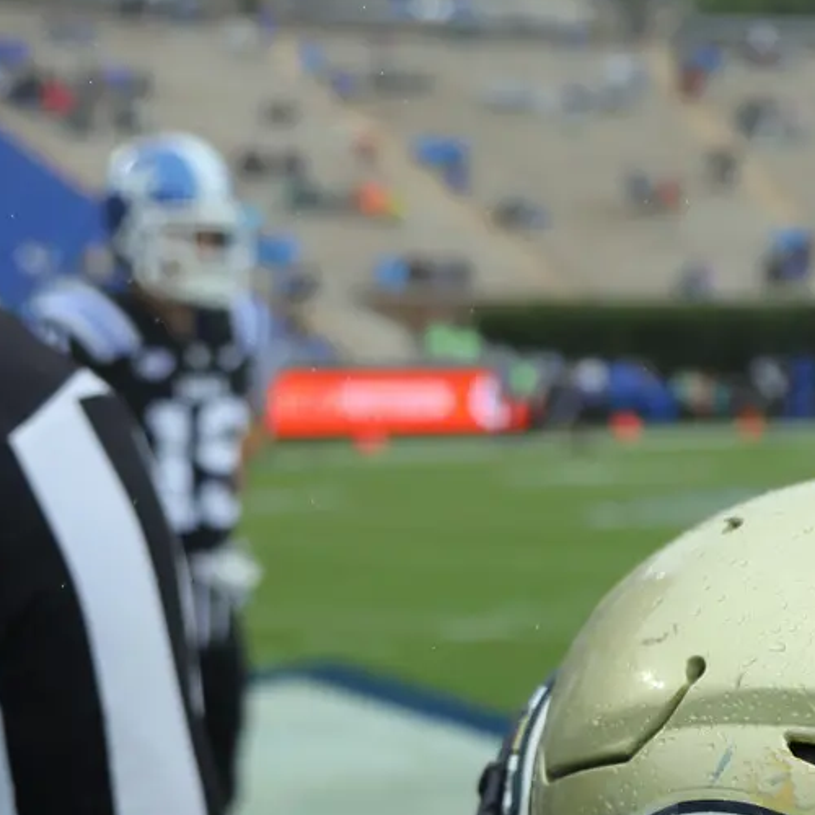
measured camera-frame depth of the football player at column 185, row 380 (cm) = 468
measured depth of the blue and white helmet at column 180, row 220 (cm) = 485
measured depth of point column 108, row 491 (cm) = 254
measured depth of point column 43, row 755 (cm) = 250
